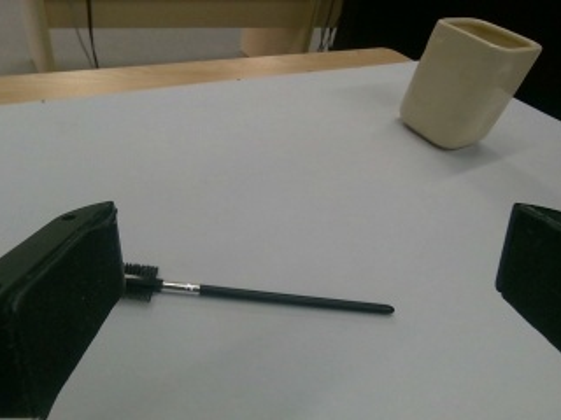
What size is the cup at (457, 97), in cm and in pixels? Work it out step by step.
Real span ~ 13.5 cm
Edges: (434, 144), (494, 25)
Span in pixels = sqrt((494 - 434)**2 + (144 - 25)**2) = 133 px
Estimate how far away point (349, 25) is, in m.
1.554
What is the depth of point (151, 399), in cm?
16.9
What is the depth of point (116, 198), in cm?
25.7
